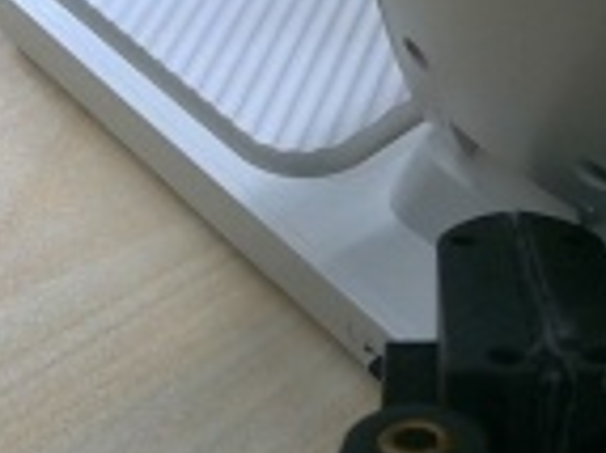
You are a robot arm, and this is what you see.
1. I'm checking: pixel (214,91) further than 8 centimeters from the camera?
yes
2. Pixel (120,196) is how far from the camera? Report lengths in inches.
6.3 inches.
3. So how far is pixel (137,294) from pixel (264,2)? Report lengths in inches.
The distance is about 2.0 inches.
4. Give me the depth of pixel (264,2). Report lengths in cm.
Roughly 15.3 centimeters from the viewpoint.
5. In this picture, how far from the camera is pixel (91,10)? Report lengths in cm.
It's 15.6 centimeters away.
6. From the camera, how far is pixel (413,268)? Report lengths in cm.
I'd say 12.2 centimeters.
